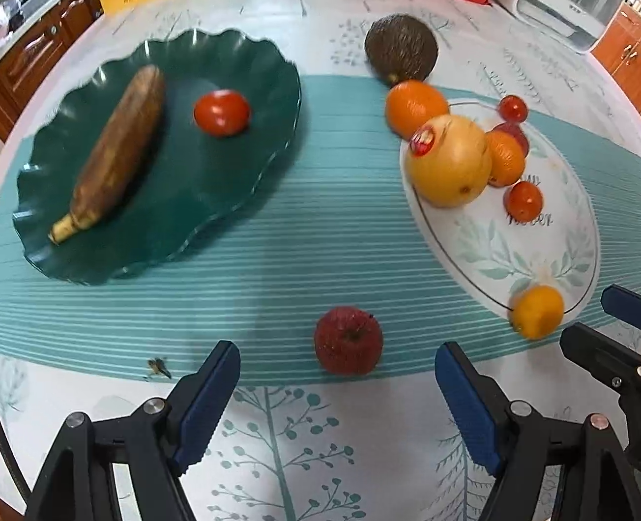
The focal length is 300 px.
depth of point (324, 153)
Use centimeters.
19.0 centimeters
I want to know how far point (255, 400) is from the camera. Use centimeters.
13.8 centimeters
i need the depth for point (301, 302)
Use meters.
0.157 meters
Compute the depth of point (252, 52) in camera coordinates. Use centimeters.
20.1 centimeters
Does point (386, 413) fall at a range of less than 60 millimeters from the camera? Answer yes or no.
no
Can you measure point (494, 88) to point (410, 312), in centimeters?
26.1 centimeters
